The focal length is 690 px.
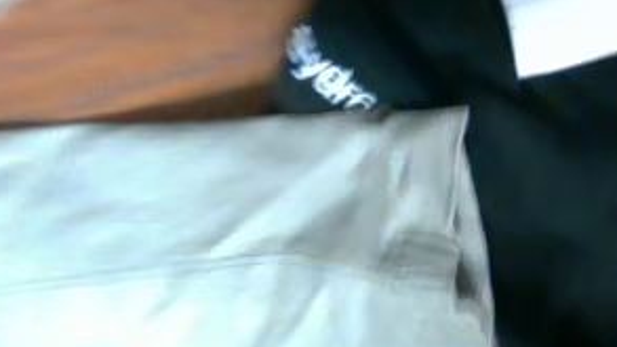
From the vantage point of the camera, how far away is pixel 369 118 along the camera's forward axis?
0.724ft

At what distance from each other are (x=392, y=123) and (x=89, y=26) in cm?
10.7

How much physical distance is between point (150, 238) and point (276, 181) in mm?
48

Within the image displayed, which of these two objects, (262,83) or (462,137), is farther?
(262,83)

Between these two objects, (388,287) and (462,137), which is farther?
(388,287)

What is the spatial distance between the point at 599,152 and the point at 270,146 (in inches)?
4.14

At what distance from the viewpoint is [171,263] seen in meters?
0.24

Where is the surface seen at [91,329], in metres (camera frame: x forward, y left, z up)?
(0.243, 0.076, -0.055)

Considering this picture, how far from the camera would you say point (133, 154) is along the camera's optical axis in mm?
236

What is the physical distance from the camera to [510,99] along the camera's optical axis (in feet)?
0.69

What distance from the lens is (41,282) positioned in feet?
0.80

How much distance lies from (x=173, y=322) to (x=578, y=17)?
0.546 ft

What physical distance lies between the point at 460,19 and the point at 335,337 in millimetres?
114

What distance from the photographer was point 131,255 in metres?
0.24

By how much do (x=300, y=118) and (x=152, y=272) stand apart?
74 millimetres

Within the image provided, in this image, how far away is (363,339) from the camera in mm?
234

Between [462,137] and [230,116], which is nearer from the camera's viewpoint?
[462,137]

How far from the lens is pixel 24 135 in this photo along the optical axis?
23.8 cm

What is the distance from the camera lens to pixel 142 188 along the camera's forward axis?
0.24 metres

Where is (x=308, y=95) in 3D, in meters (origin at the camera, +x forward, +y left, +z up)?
(0.226, 0.000, 0.026)

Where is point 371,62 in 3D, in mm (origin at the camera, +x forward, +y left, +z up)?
(216, -20, 35)
